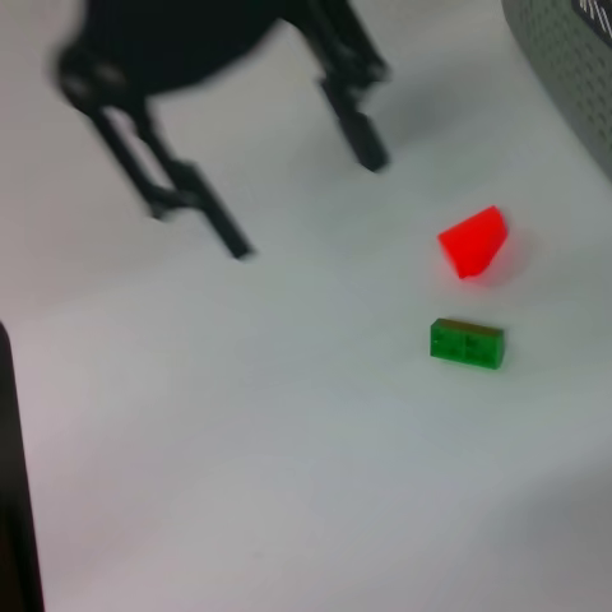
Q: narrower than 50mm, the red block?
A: Yes.
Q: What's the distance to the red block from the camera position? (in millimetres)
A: About 362mm.
